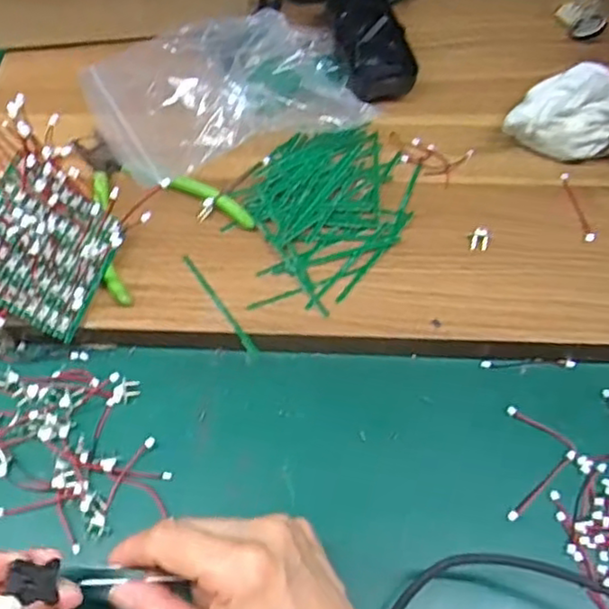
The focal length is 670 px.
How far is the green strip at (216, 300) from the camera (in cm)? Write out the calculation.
Edge pixels: (186, 255), (255, 355)
Physical size ≈ 7.7 cm
Size in pixels = √((255 − 186)² + (355 − 255)²) = 121 px
Depth = focal length × physical size / size in pixels = 670 × 7.7 / 121 = 42.6 cm
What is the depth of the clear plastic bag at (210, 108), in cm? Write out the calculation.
Edge pixels: (95, 149), (346, 77)
Physical size ≈ 19.1 cm
Size in pixels = √((346 − 95)² + (149 − 77)²) = 261 px
Depth = focal length × physical size / size in pixels = 670 × 19.1 / 261 = 49.0 cm
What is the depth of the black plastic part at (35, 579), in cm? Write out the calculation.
Edge pixels: (6, 582), (58, 582)
Physical size ≈ 2.4 cm
Size in pixels = 58 − 6 = 52 px
Depth = focal length × physical size / size in pixels = 670 × 2.4 / 52 = 30.9 cm
